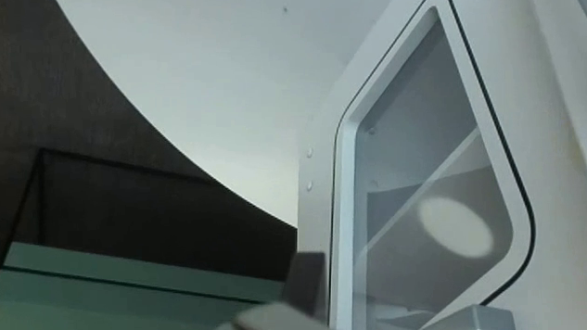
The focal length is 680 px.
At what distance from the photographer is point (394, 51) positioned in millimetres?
411

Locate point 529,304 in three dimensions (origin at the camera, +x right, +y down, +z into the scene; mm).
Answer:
(83, 49, 230)

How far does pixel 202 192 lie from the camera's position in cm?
186.2

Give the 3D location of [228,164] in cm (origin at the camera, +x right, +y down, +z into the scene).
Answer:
(-6.0, 0.0, 65.5)

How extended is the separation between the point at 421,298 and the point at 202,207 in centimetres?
153.3

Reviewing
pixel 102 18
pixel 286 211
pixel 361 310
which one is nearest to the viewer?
pixel 361 310

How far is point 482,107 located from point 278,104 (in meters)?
0.313

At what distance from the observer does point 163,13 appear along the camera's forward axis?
21.04 inches

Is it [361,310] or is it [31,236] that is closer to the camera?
[361,310]

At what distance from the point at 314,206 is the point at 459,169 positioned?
0.143 metres

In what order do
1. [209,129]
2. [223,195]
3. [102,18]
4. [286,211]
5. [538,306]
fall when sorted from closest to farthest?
[538,306] → [102,18] → [209,129] → [286,211] → [223,195]

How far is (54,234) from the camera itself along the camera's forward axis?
201.9cm

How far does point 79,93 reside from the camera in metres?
1.601

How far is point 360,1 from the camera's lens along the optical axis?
514mm

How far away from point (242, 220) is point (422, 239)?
62.57 inches

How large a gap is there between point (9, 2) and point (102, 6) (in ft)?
3.302

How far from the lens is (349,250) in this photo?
40.3 centimetres

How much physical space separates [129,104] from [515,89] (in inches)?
56.05

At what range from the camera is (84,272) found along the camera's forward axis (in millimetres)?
1553

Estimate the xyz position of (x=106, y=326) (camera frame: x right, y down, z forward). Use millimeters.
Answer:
(-401, 353, 1536)

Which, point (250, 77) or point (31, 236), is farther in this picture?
point (31, 236)

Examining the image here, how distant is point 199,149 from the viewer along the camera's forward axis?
64.3 centimetres

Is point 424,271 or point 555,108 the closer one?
point 555,108
